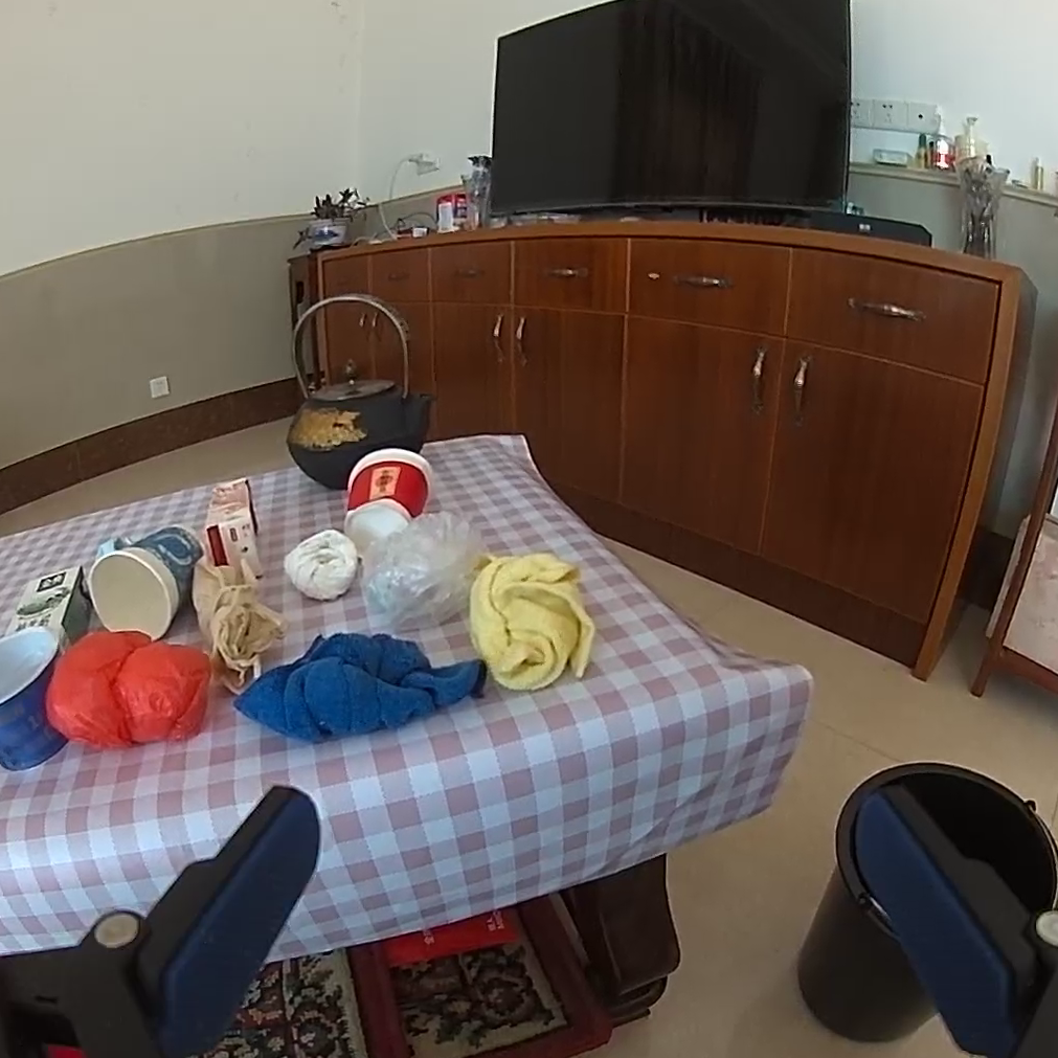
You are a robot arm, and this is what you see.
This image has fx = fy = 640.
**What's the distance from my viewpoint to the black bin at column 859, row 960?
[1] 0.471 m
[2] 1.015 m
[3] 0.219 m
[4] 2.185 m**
[1] 0.471 m

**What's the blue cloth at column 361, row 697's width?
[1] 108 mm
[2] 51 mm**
[2] 51 mm

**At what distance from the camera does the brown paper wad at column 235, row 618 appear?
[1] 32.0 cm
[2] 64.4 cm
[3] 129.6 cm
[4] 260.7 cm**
[1] 32.0 cm

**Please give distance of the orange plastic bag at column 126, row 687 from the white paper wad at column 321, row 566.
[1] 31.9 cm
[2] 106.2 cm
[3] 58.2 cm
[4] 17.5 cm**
[4] 17.5 cm

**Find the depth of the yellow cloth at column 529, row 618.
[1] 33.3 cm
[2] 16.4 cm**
[1] 33.3 cm

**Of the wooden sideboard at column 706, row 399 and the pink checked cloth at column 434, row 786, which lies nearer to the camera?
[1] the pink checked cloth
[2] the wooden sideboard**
[1] the pink checked cloth

